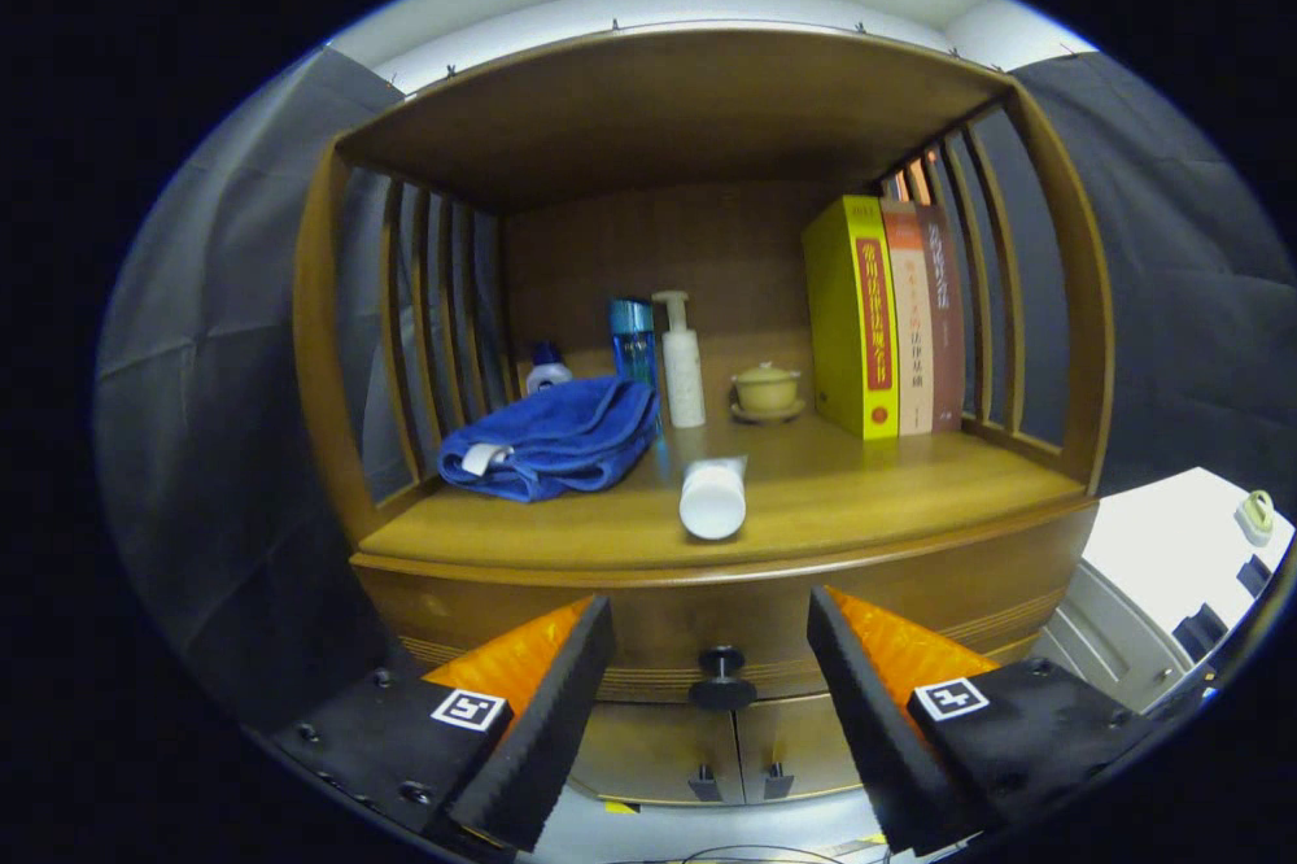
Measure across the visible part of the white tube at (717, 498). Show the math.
True span: about 3.7 cm
Edges: (679, 500), (744, 498)
Span in pixels = sqrt((744 - 679)^2 + (500 - 498)^2) = 65 px
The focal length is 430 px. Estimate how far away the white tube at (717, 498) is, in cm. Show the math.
Depth = focal length * true span / span in pixels = 430 * 3.7 / 65 = 24.5 cm
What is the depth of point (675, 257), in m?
0.519
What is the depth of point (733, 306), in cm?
53.7
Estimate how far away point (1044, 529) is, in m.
0.222
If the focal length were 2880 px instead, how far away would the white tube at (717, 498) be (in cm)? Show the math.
Depth = focal length * true span / span in pixels = 2880 * 3.7 / 65 = 163.9 cm
